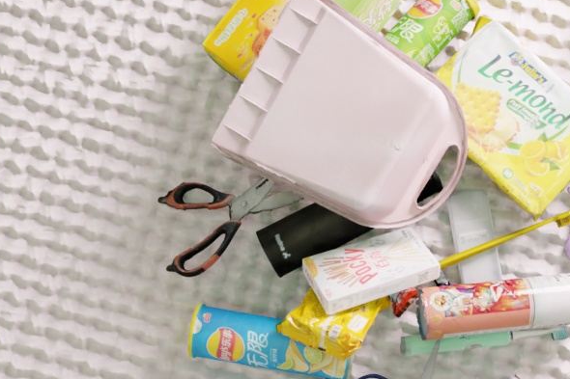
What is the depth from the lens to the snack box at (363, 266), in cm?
112.6
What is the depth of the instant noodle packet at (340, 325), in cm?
112.0
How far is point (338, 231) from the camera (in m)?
1.12
